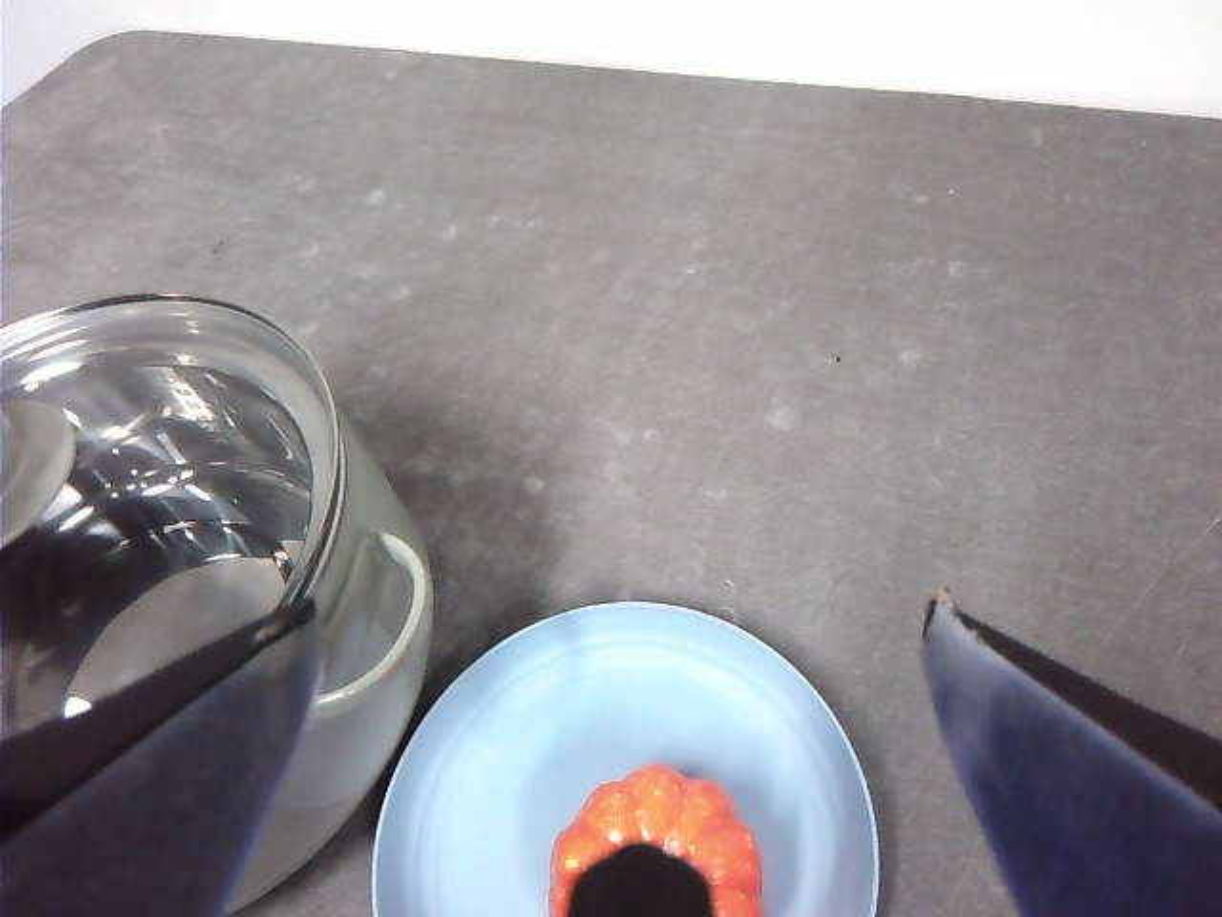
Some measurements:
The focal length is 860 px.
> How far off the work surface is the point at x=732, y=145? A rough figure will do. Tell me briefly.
It's 0 centimetres up.
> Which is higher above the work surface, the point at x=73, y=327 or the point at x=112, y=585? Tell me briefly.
It's the point at x=73, y=327.
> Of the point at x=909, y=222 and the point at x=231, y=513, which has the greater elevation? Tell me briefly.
The point at x=231, y=513 is higher.
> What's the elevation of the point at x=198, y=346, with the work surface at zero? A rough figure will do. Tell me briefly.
Its height is 13 centimetres.
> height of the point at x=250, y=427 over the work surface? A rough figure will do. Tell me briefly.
Its height is 9 centimetres.
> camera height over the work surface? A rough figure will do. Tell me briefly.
It's 39 centimetres up.
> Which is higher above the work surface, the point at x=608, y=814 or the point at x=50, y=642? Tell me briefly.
It's the point at x=608, y=814.
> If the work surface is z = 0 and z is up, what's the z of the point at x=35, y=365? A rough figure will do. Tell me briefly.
Its height is 14 centimetres.
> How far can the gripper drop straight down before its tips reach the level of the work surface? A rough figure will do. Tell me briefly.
I'd estimate 26 centimetres.
